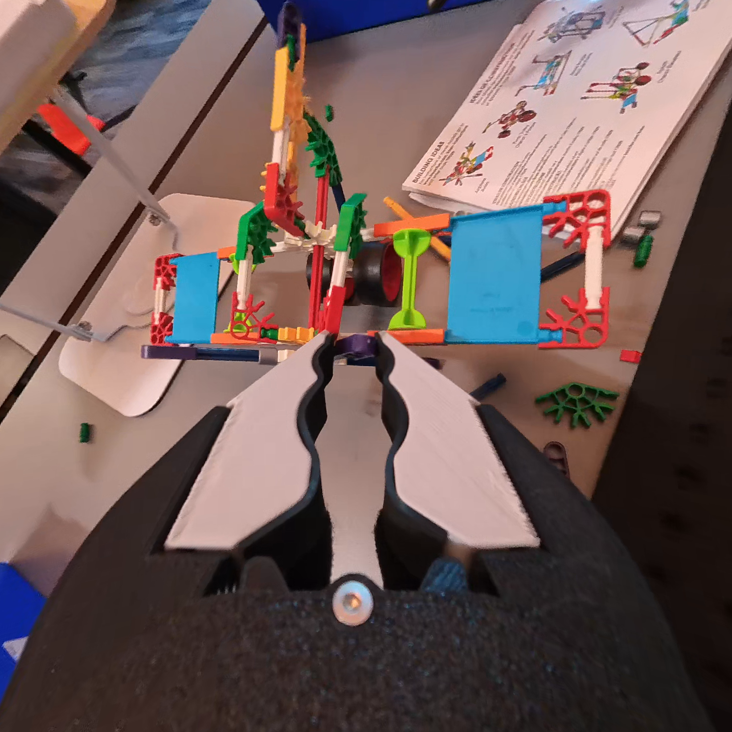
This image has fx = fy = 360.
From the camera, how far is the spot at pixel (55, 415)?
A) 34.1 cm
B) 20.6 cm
A
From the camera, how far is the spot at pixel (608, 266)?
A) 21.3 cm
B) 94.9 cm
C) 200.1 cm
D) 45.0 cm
A
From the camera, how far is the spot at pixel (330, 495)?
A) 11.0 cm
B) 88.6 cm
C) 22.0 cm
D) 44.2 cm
C
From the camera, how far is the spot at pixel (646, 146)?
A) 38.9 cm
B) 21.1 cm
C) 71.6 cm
B
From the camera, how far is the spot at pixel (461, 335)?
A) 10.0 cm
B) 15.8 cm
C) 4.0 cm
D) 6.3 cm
B
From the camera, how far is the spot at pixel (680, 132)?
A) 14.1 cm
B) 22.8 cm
B
